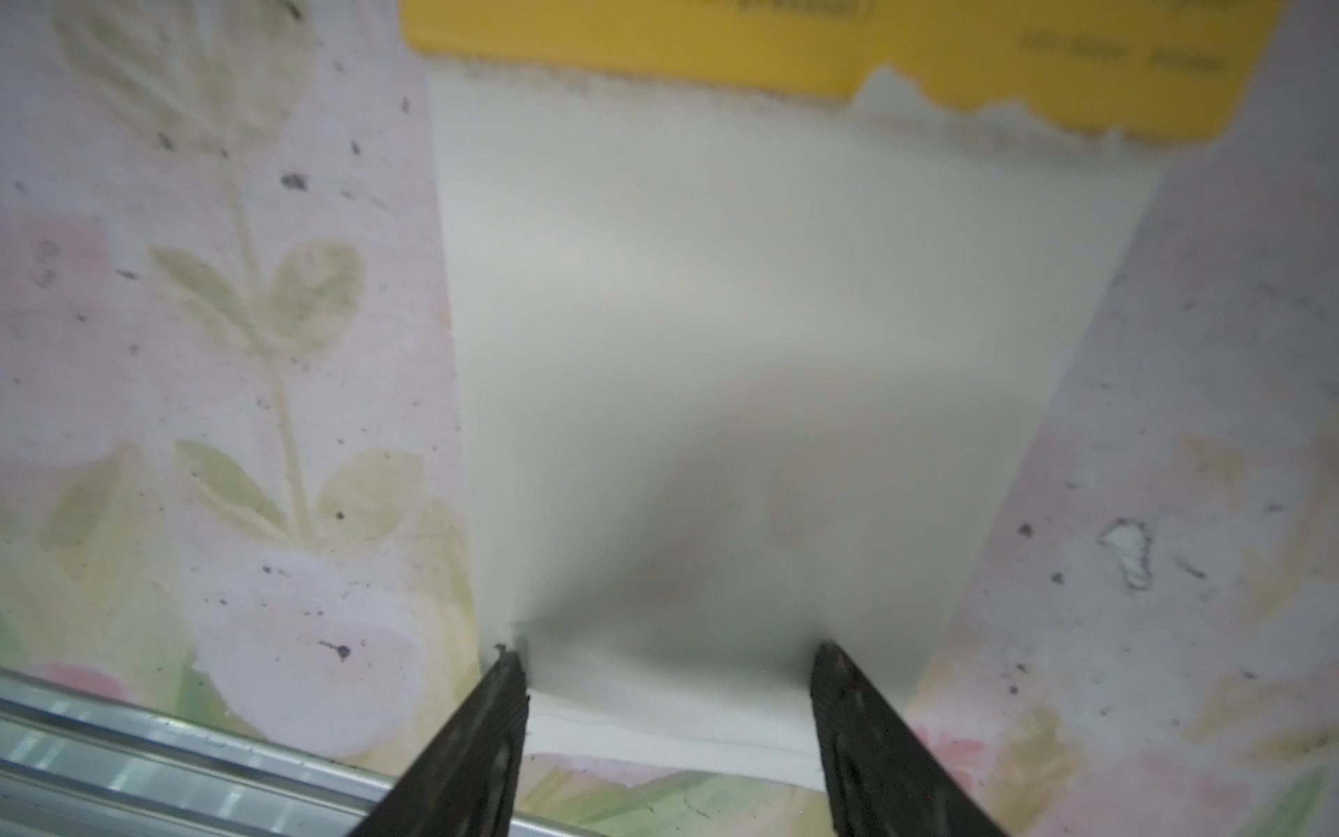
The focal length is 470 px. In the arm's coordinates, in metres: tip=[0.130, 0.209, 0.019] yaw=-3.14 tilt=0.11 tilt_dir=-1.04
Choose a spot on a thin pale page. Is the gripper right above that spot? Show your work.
Thin pale page: pixel (774, 306)
Where the gripper would land: (668, 636)
Error right in the picture ≈ 0.016 m
Error up in the picture ≈ 0.069 m
Picture right, in the arm's axes = (cos(yaw), sin(yaw)) = (cos(-3.14), sin(-3.14)) = (-1.000, -0.002)
Picture up, in the arm's axes = (-sin(yaw), cos(yaw)) = (0.002, -1.000)
Move = error right × picture right + error up × picture up = 0.016 × (-1.000, -0.002) + 0.069 × (0.002, -1.000) = (-0.016, -0.069) m
Target = tip + move = (0.130, 0.209) + (-0.016, -0.069) = (0.114, 0.140) m
Length of the move = √((-0.016)² + (-0.069)²) = 0.071 m
Lined up (within 0.02 m)? 0.071 ≥ 0.02, so no
